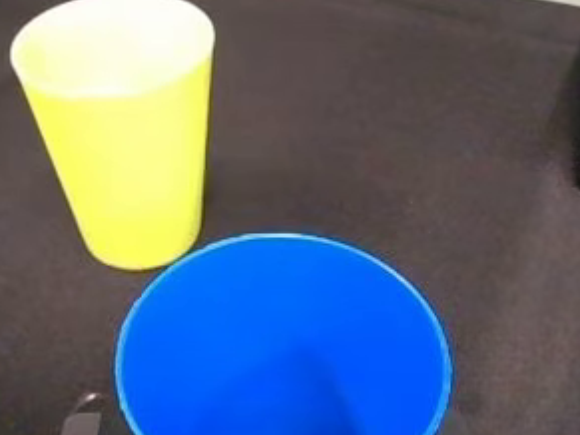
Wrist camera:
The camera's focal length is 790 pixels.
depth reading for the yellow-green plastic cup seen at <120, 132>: 22.8 cm.
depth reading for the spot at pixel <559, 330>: 26.5 cm.
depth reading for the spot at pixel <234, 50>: 39.1 cm.
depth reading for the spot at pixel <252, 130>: 34.3 cm.
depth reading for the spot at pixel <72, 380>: 24.5 cm.
